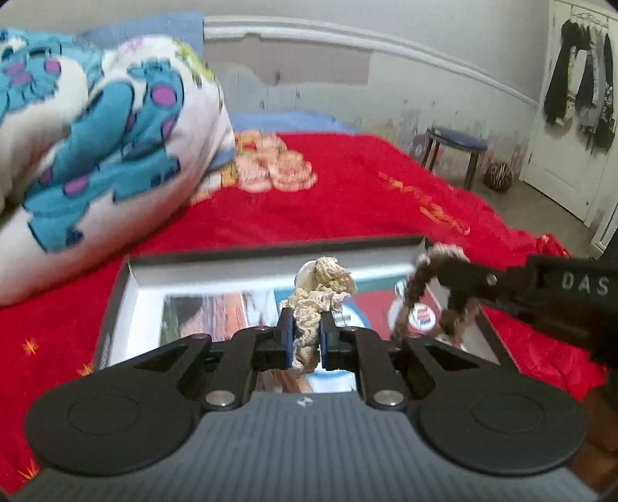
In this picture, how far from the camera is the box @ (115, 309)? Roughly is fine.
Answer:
20 centimetres
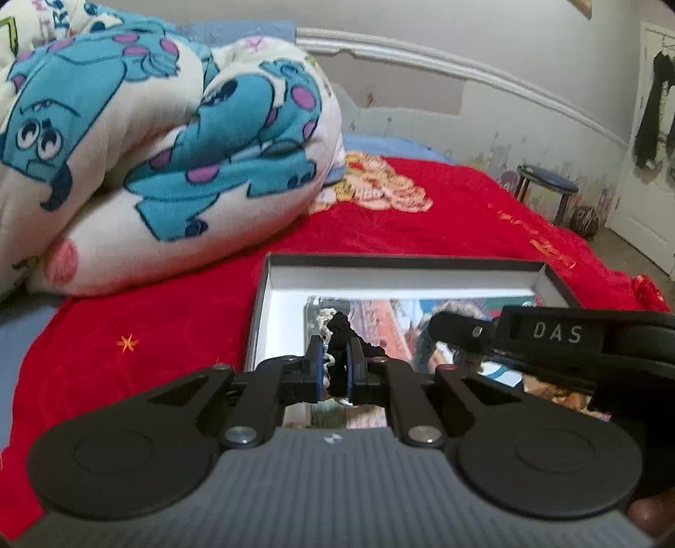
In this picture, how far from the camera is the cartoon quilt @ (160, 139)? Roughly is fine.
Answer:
28 centimetres
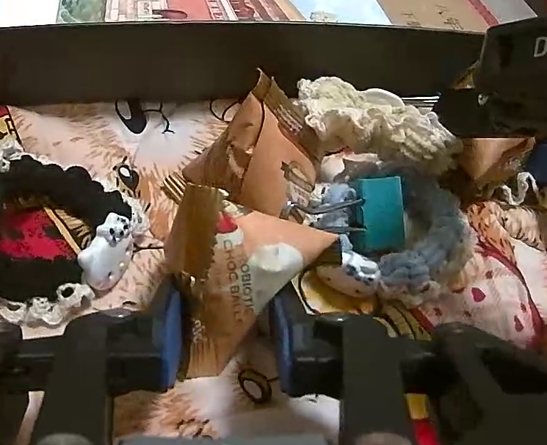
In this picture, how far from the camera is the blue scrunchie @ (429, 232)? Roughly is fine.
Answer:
19 centimetres
